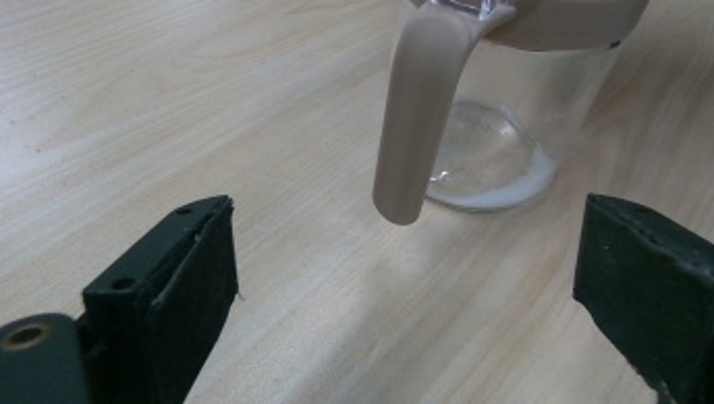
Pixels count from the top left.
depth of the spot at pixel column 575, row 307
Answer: approx. 158 millimetres
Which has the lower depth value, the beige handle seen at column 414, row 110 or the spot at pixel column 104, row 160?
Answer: the beige handle seen at column 414, row 110
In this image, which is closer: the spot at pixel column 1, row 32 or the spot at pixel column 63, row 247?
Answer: the spot at pixel column 63, row 247
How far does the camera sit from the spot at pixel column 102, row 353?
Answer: approx. 64 millimetres
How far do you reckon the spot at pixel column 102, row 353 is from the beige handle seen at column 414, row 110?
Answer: approx. 87 millimetres
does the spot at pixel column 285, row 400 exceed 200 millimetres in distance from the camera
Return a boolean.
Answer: false
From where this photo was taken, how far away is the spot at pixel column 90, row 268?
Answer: approx. 159 millimetres
